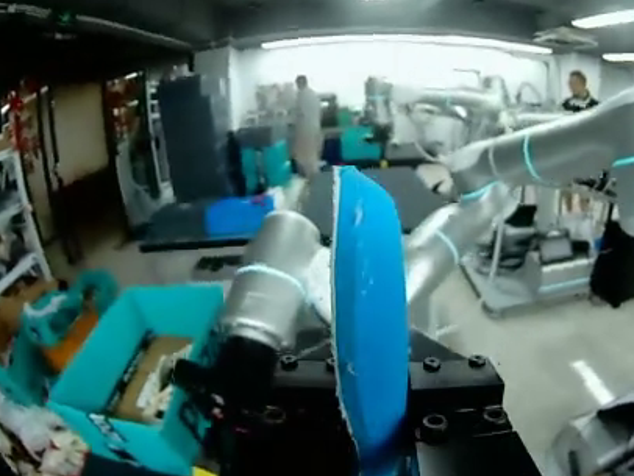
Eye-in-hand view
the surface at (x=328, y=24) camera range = 14.0 feet
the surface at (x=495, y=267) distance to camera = 6.5 feet
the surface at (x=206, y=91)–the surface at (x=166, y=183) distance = 8.3 feet
